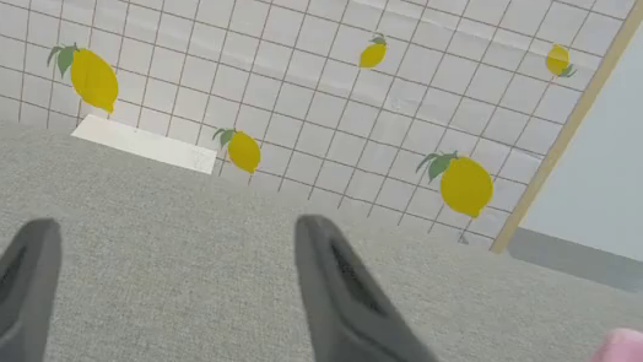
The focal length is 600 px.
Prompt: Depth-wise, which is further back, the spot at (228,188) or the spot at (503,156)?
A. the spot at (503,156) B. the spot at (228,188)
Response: A

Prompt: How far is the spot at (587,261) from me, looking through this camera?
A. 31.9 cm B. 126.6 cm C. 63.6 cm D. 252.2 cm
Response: B

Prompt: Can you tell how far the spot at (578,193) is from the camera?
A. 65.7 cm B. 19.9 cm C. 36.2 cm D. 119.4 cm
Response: D

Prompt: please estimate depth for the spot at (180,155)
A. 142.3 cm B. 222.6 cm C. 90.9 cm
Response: C

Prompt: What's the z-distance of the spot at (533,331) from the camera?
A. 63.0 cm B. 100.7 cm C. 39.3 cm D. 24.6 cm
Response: C

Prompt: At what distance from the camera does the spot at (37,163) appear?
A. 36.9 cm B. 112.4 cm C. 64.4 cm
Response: A

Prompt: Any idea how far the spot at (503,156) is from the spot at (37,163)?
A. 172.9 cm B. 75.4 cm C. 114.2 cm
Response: B

